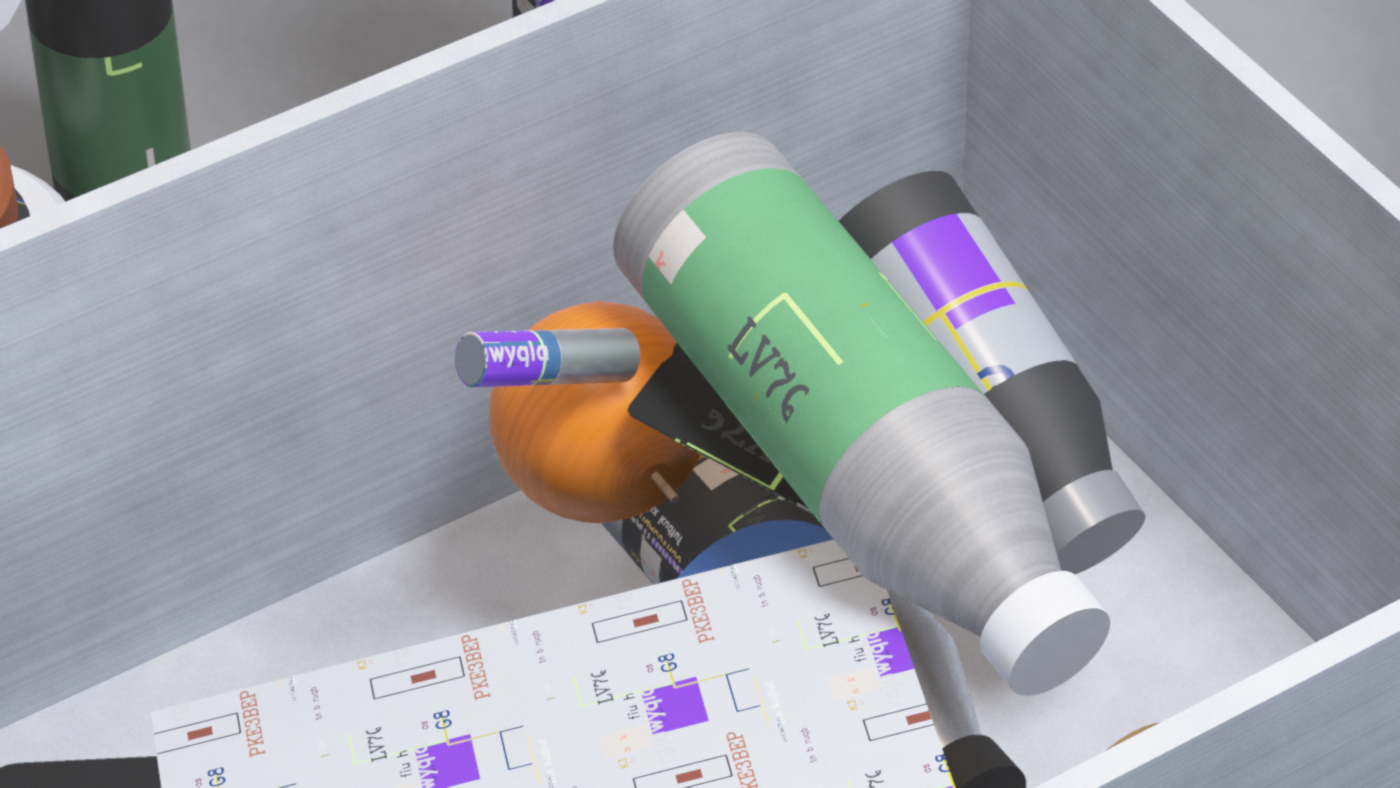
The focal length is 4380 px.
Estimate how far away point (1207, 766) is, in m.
0.99
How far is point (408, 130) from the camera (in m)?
1.15
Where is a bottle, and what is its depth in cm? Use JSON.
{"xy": [1002, 354], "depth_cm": 114.9}
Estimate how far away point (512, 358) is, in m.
1.12
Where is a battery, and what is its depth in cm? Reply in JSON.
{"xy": [547, 357], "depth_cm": 113.2}
